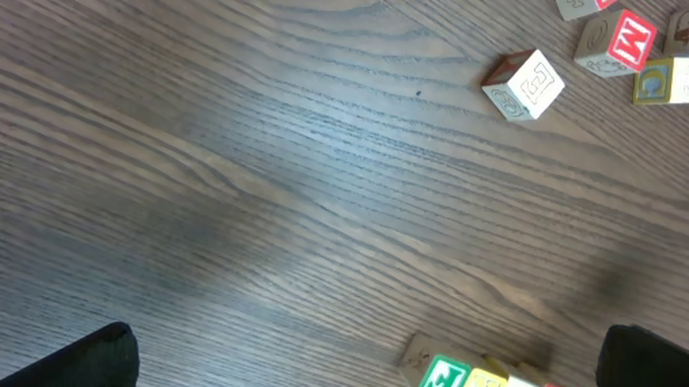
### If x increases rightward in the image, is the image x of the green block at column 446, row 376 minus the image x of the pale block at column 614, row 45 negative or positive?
Negative.

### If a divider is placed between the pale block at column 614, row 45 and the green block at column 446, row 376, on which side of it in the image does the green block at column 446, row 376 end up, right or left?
Left.

